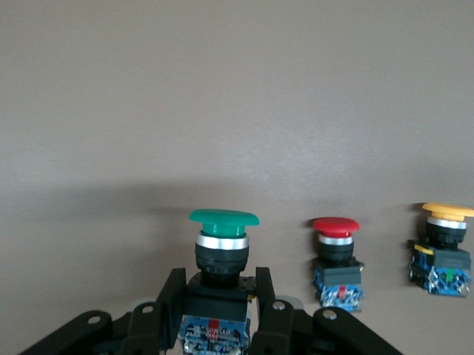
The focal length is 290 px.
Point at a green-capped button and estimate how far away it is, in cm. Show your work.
Location: (221, 223)
Endpoints: (203, 223), (258, 223)
Size in the image = 258 − 203 = 55 px
Actual size ≈ 2.8 cm
Depth = focal length × actual size / size in the image = 290 × 2.8 / 55 = 14.8 cm
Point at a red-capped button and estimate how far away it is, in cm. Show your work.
Location: (335, 227)
Endpoints: (313, 225), (357, 229)
Size in the image = √((357 − 313)² + (229 − 225)²) = 44 px
Actual size ≈ 3.6 cm
Depth = focal length × actual size / size in the image = 290 × 3.6 / 44 = 23.7 cm
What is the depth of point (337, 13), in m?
0.263
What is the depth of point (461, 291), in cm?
24.2
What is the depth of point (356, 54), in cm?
26.4
